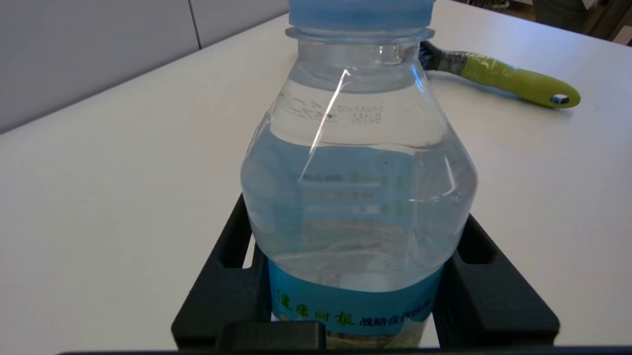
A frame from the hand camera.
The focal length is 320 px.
Question: What is the distance between the camera and the brush seen at x=513, y=81?
Answer: The distance from the camera to the brush seen at x=513, y=81 is 32.5 cm.

Question: Pixel x=603, y=88 is how far from the camera?
Answer: The image puts pixel x=603, y=88 at a depth of 36.2 cm.

Question: From where this photo was taken, how far away is pixel x=541, y=135?
Answer: Pixel x=541, y=135 appears at a camera distance of 30.0 cm.

Question: Distance of pixel x=28, y=231 from the lens?
Answer: Pixel x=28, y=231 is at a depth of 21.1 cm.

Question: Please verify whether the lens is less than 13 cm from pixel x=573, y=103.
Answer: Nope.

Question: How far back from the lens is pixel x=539, y=201?
Answer: The image puts pixel x=539, y=201 at a depth of 24.4 cm.

Question: What's the distance from my viewpoint to pixel x=127, y=228?
Answer: Seen from the camera, pixel x=127, y=228 lies at a depth of 21.6 cm.

